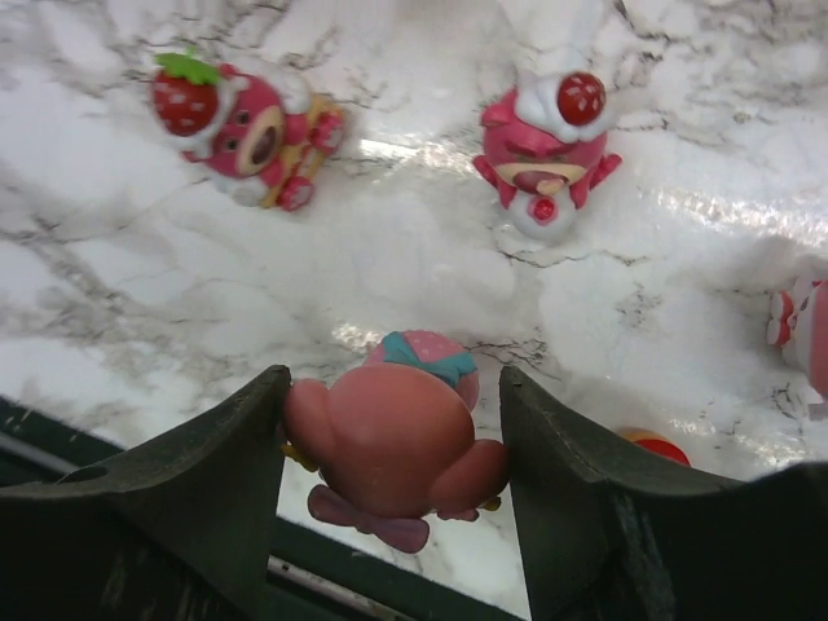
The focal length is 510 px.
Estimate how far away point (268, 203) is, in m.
0.200
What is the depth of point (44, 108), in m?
0.249
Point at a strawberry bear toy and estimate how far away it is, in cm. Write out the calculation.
Position in the image: (263, 136)
Endpoints: (228, 191), (254, 77)
Size in pixels = sqrt((254 - 228)^2 + (191 - 77)^2) = 117 px
Physical size: about 4.2 cm
Distance = focal length * physical size / size in pixels = 510 * 4.2 / 117 = 18.3 cm
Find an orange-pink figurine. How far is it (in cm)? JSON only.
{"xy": [386, 434], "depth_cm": 11.5}
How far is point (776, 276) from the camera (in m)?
0.177
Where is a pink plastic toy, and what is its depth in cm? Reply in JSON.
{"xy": [797, 329], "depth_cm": 15.0}
